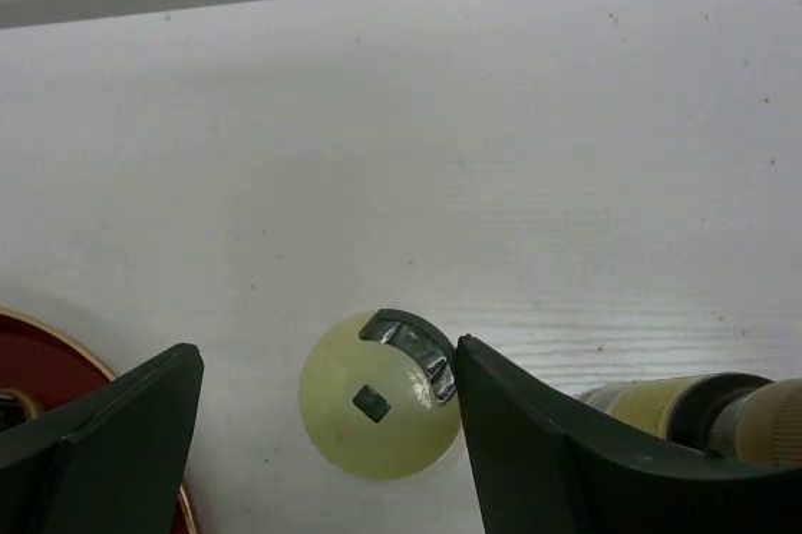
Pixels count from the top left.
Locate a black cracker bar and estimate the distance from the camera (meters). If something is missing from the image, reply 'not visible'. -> not visible
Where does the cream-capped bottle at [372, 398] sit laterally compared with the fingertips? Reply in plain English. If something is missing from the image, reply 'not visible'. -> 0.012 meters to the right or so.
